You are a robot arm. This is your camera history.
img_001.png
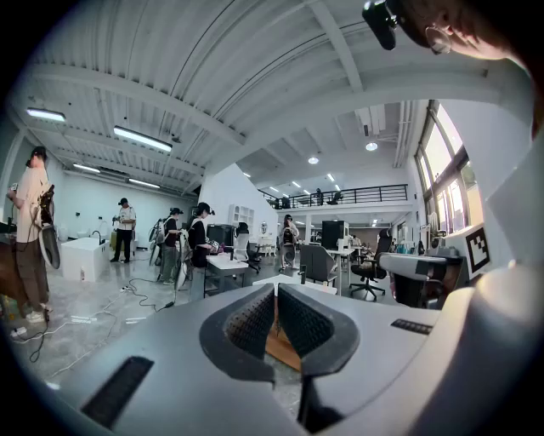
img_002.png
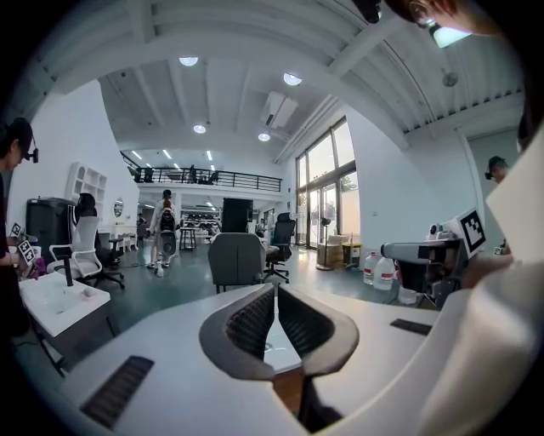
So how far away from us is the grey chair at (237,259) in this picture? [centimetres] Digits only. 92
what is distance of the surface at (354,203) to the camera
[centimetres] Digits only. 315
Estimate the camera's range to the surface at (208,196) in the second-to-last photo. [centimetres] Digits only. 316
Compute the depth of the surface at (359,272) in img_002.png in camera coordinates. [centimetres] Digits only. 223
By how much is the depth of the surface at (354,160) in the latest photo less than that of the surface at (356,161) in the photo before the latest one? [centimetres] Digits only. 278
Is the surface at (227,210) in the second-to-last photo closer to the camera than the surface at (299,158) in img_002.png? Yes
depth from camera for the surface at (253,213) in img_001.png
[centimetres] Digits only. 527
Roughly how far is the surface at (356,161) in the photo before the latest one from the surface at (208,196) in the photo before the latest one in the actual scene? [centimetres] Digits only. 714
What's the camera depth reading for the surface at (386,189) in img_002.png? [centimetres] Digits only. 210
